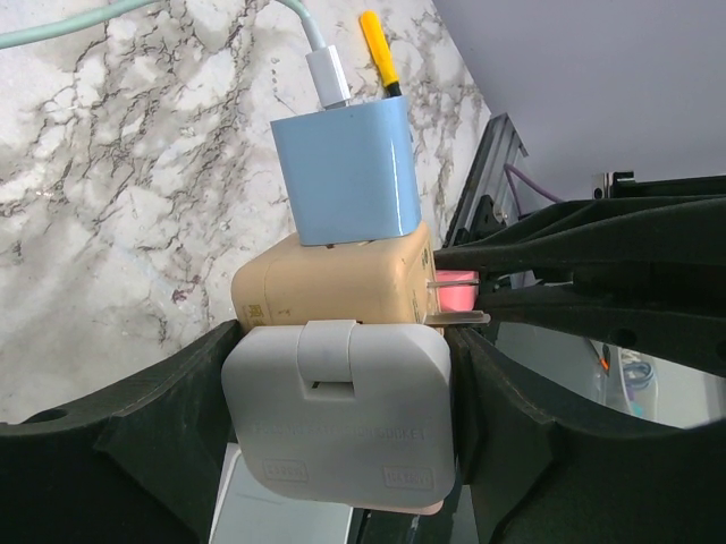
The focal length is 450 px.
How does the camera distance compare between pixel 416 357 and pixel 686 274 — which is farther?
pixel 686 274

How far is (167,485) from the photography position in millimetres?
89

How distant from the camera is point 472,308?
19.5cm

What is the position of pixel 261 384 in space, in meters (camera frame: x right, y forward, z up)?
(-0.029, 0.123, -0.030)

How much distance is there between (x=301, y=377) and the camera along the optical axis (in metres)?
0.120

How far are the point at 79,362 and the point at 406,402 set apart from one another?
20.3 centimetres

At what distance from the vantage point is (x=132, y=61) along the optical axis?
11.20 inches

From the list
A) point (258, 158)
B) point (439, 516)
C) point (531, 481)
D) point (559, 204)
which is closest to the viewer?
point (531, 481)

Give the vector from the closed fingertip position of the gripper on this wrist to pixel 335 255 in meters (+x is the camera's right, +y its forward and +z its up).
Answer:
(-0.002, -0.020, 0.025)

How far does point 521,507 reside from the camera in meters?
0.084

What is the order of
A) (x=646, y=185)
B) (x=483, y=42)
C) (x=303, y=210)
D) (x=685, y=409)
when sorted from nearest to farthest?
(x=303, y=210)
(x=646, y=185)
(x=483, y=42)
(x=685, y=409)

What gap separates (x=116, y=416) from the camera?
0.072 meters

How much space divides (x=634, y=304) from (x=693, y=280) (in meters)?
0.021

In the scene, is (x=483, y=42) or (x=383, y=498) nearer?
(x=383, y=498)

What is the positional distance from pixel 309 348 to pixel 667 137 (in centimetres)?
79.4

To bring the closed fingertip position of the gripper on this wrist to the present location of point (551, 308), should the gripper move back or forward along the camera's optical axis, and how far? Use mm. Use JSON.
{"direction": "forward", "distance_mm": 32}

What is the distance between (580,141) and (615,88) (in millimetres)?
98

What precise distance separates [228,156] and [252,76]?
8.1 centimetres

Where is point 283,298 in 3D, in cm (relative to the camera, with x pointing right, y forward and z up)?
(-2.4, 13.0, -0.6)

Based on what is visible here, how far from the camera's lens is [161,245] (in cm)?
27.9

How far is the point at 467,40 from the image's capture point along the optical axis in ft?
2.240

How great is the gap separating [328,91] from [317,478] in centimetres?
11.5

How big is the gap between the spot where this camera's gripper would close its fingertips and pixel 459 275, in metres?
0.064

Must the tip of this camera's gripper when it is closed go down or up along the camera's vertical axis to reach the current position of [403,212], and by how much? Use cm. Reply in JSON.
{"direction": "up", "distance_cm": 3.9}

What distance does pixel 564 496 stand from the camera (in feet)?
0.220

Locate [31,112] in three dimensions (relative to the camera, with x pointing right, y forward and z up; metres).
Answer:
(-0.181, 0.237, 0.089)

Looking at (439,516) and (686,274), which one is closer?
(686,274)
